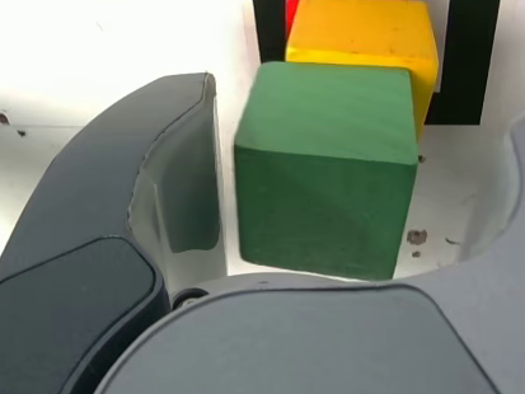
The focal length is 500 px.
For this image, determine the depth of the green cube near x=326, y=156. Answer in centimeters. 10.5 cm.
